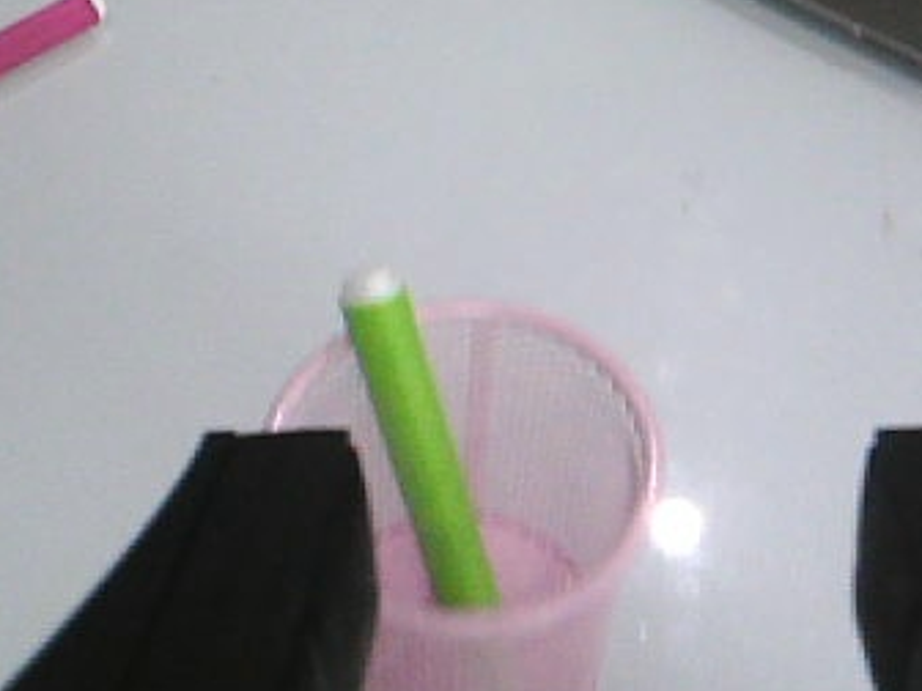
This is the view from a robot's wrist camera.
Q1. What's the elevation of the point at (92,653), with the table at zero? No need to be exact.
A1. Measured up from the table, the point at (92,653) is at 27 cm.

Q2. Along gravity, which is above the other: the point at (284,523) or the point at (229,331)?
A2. The one that's higher is the point at (284,523).

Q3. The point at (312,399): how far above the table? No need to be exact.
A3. Relative to the table, the height of the point at (312,399) is 10 cm.

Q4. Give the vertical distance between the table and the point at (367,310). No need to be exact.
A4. Relative to the table, the height of the point at (367,310) is 12 cm.

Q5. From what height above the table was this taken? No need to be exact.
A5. The lens's height over the table is 35 cm.

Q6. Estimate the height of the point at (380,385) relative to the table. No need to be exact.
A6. Relative to the table, the height of the point at (380,385) is 10 cm.

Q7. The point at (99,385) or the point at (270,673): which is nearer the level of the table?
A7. Of the point at (99,385) and the point at (270,673), the point at (99,385) is lower.

